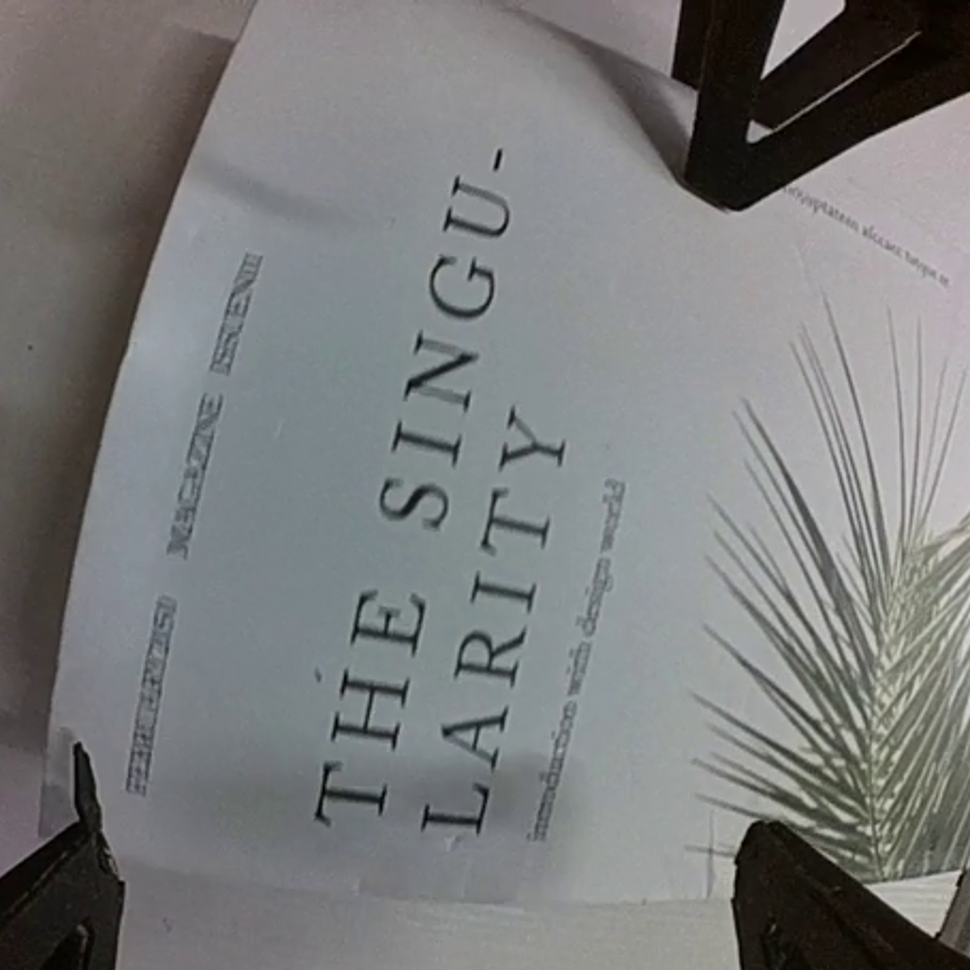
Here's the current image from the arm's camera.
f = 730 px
Distance from the claw tips to the cover at 475,428 is estimated at seven centimetres.
